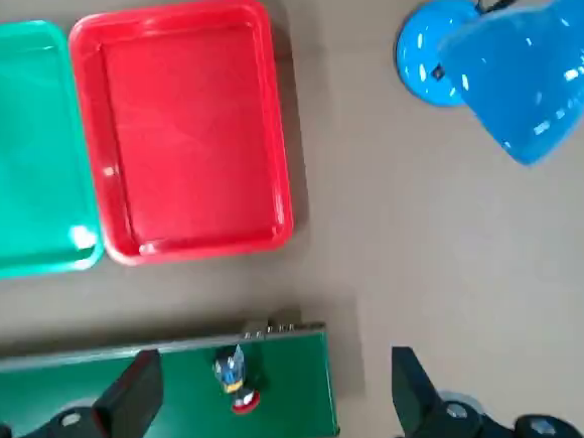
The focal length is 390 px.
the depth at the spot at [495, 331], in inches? Somewhere near 22.5 inches.
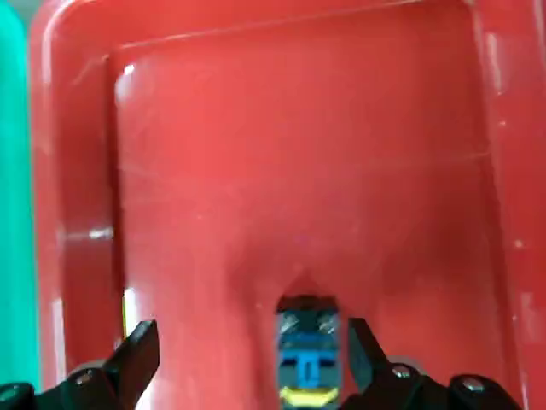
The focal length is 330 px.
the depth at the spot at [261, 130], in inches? Somewhere near 7.4 inches.
